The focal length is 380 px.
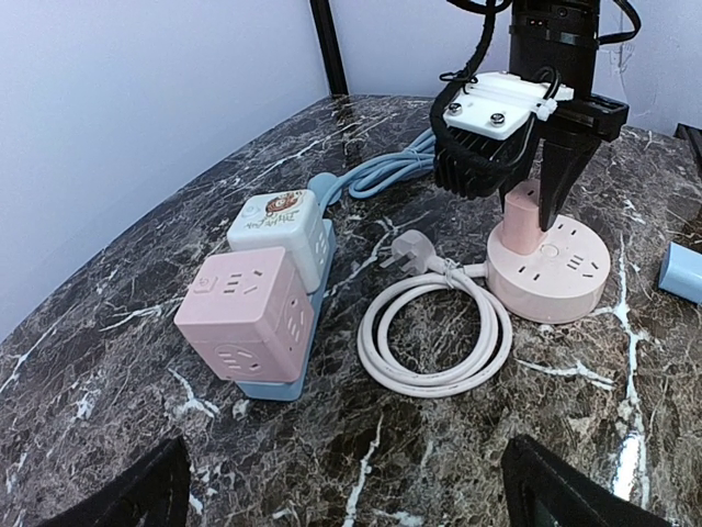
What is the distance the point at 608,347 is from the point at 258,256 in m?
0.245

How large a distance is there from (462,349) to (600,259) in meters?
0.127

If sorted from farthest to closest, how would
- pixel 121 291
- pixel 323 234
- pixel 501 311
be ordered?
pixel 121 291, pixel 323 234, pixel 501 311

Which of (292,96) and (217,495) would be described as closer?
(217,495)

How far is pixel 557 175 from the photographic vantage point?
7.98 inches

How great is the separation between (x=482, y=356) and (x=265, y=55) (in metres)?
0.667

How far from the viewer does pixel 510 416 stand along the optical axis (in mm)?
201

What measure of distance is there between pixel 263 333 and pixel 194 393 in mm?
118

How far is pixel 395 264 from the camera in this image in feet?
1.059

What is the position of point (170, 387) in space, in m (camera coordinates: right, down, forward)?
(-0.136, 0.097, 0.268)

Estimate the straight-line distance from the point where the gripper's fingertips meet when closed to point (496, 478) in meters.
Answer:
0.134

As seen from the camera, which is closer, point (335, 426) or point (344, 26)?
point (335, 426)

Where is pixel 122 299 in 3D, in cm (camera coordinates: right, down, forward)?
(-24.2, 3.8, 36.6)

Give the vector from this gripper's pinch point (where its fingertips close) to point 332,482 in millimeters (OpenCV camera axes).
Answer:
(-8, 72, 102)

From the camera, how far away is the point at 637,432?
0.165m

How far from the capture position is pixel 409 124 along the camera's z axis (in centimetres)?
55.3

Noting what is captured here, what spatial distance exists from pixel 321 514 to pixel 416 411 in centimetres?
8.5

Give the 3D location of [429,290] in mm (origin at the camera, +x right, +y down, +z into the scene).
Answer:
(68, 20, 287)

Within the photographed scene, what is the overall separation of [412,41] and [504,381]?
685 millimetres

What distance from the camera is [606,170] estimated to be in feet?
1.210

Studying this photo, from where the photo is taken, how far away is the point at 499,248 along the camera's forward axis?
0.269m

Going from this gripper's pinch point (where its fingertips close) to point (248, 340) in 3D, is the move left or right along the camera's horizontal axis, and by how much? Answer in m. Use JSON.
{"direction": "left", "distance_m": 0.052}

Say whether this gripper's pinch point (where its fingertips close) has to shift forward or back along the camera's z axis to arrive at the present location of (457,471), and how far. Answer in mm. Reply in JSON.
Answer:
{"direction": "forward", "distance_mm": 92}

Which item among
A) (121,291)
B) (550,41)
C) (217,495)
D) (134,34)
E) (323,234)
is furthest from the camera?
(134,34)

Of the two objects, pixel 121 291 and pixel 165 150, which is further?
pixel 165 150

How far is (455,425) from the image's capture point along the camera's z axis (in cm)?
20.6

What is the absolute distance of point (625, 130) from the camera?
43.7 cm
